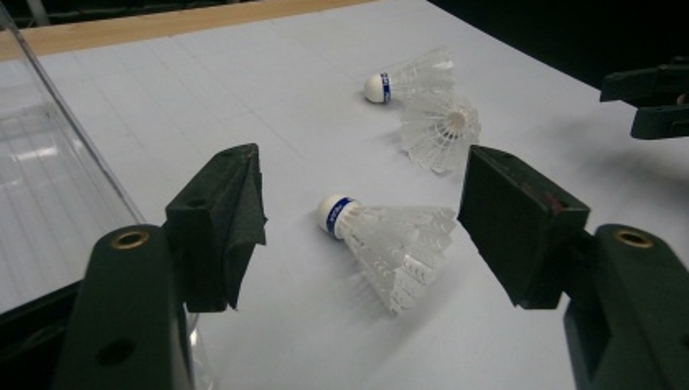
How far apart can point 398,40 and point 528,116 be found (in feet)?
0.618

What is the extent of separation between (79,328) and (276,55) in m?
0.368

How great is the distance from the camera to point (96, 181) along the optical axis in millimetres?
226

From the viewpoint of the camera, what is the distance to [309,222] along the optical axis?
234 mm

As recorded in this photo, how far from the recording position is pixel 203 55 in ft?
1.166

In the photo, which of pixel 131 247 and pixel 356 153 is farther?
pixel 356 153

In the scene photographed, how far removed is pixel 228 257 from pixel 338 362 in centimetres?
12.0

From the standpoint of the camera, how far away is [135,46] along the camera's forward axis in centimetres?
34.6

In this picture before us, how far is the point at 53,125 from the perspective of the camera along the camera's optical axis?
25.4 centimetres

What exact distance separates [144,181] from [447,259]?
205 mm

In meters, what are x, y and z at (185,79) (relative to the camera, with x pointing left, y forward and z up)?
(0.143, 0.321, 0.104)

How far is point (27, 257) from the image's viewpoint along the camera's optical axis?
0.185 meters

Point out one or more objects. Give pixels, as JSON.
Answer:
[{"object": "clear plastic tray", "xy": [45, 176]}]

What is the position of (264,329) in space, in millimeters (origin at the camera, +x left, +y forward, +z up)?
(41, 182, -69)

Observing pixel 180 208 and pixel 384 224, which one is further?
pixel 384 224

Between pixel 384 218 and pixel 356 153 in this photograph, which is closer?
pixel 384 218

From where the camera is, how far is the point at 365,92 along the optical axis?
0.344 m

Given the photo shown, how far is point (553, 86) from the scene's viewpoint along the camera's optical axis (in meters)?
0.439
